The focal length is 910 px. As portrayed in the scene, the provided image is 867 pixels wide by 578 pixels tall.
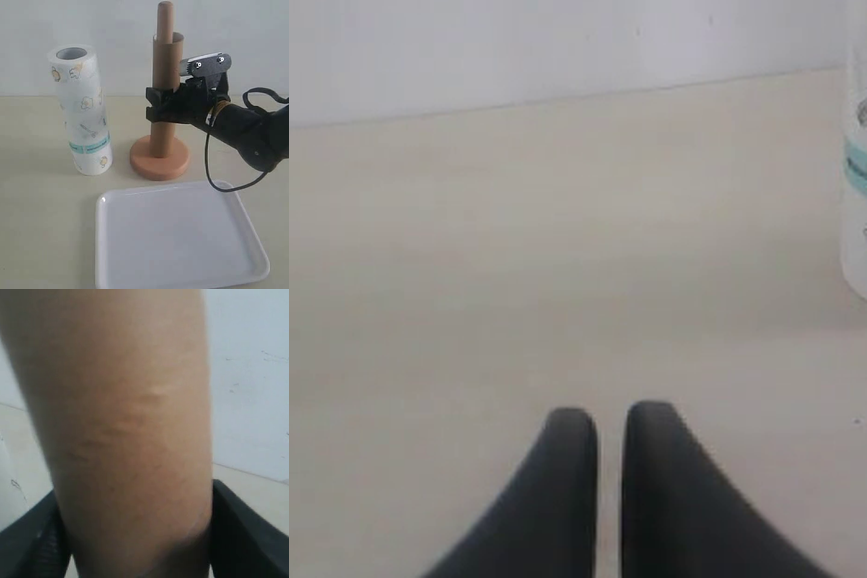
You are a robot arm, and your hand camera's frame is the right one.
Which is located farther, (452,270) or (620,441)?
(452,270)

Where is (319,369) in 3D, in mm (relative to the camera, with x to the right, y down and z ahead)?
(-118, 37, 426)

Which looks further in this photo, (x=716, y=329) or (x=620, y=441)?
(x=716, y=329)

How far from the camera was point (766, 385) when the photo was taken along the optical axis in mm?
387

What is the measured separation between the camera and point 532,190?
555 mm

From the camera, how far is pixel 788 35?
658 mm

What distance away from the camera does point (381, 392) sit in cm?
40.8

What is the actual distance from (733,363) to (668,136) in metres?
0.239

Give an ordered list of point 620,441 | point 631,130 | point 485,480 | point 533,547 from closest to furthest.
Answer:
point 533,547, point 620,441, point 485,480, point 631,130

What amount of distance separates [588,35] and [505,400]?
0.337 metres

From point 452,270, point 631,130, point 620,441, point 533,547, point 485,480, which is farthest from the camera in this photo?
point 631,130

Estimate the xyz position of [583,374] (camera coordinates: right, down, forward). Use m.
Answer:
(0.003, 0.038, 0.405)

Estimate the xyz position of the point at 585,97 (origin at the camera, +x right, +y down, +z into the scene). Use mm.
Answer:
(6, -141, 668)

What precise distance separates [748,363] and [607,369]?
0.205 ft

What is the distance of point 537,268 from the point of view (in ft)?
1.580

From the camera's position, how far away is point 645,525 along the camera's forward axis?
0.092m

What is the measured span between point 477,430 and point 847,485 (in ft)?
0.488

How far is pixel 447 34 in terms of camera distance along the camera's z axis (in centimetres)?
63.1

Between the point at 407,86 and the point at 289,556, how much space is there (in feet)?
1.291

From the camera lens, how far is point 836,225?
490 millimetres

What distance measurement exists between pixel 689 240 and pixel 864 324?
0.111 m

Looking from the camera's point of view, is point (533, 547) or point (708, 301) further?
point (708, 301)

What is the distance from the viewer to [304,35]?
0.622 metres
